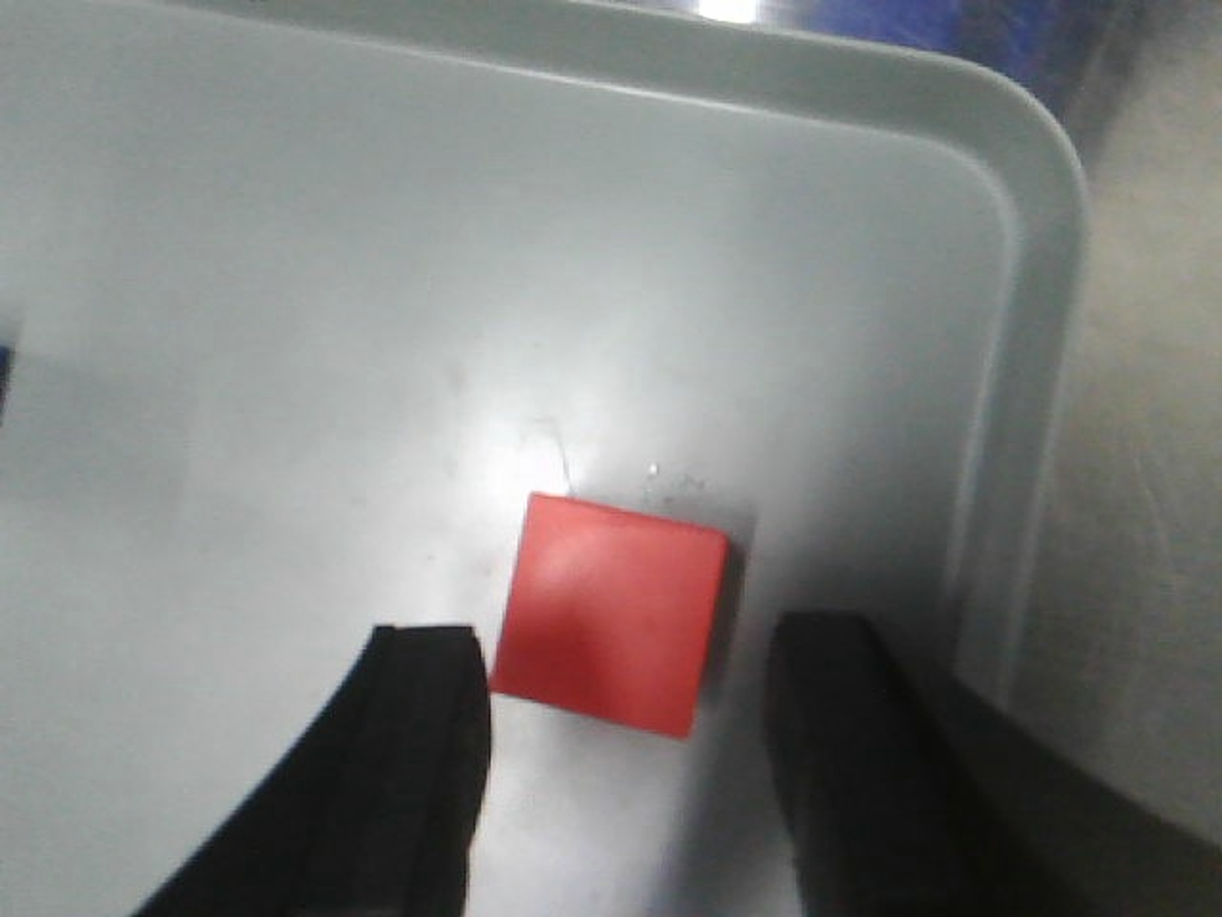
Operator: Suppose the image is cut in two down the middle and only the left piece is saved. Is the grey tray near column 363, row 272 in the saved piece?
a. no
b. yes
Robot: b
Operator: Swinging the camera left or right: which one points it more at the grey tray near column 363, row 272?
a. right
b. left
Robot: b
